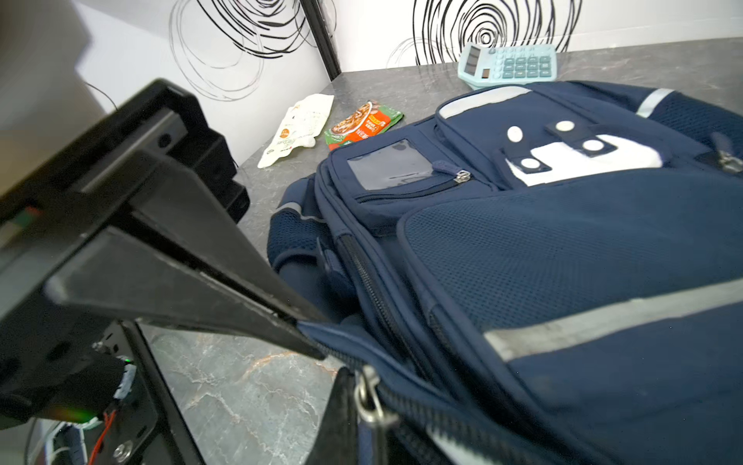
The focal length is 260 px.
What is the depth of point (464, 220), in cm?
13.7
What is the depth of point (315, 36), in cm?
73.5
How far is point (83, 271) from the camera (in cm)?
6.8
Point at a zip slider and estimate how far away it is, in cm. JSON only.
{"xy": [439, 165], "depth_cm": 27.1}
